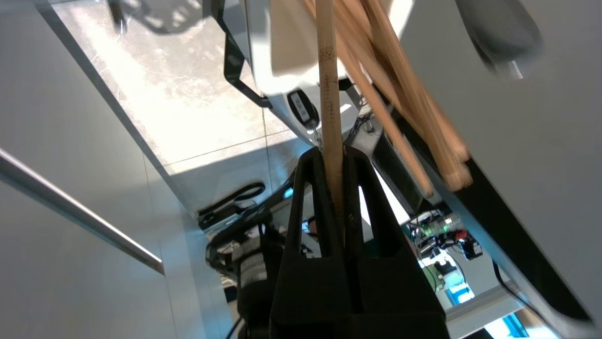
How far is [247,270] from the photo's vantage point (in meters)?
0.431

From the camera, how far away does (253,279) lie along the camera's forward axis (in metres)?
0.421

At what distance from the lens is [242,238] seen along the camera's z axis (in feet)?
1.492

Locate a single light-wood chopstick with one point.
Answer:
(328, 90)

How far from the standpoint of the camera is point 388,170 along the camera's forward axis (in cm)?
41.2

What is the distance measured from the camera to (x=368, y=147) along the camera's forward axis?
1.301 feet

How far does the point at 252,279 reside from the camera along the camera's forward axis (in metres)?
0.421

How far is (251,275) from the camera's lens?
1.393 feet
